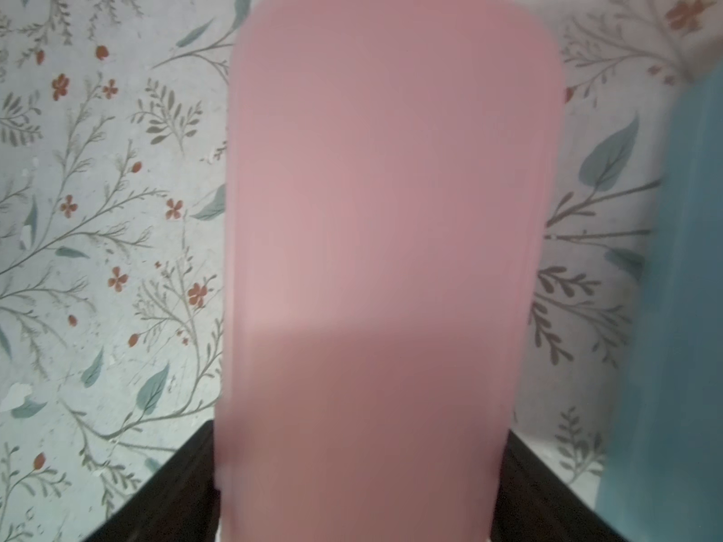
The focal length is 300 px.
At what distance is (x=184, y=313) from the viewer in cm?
16.8

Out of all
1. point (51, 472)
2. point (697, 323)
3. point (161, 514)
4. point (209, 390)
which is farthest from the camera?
point (51, 472)

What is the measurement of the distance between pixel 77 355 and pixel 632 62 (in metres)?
0.32

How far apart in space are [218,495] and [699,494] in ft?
0.54

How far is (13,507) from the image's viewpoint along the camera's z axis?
0.19 metres

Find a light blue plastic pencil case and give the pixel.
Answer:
(720, 282)

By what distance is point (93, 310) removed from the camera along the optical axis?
18.2cm

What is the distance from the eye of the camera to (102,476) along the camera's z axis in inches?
6.88

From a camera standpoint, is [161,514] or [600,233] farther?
[600,233]

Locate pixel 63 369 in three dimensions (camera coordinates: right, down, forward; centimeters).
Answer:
(-18.7, 5.7, 18.5)

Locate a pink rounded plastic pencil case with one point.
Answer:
(386, 234)

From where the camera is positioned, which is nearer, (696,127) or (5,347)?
(696,127)

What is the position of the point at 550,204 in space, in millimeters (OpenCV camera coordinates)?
(78, -26, 128)

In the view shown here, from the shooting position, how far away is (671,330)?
11.9 cm

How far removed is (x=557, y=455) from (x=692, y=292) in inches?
3.04

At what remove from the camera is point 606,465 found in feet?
0.40

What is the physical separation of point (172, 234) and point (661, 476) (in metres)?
0.25

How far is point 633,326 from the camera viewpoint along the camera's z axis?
0.12 meters

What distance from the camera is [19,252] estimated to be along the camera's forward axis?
19.8 cm
